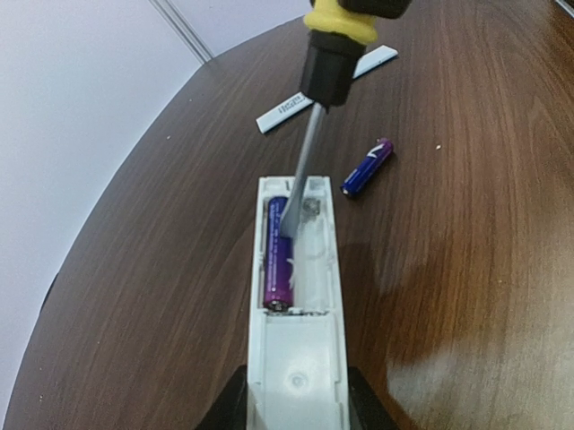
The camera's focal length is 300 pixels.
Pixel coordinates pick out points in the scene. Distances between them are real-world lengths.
The distance of the spot at [506, 30] from the spot at [160, 12] is about 0.74 m.
The distance of the spot at [60, 348] from the spot at [165, 155] is about 0.29 m.
The distance of the spot at [317, 362] from the spot at [315, 22] is about 0.09 m.
Of the spot at [317, 362] and the spot at [60, 348], the camera is farther from the spot at [60, 348].
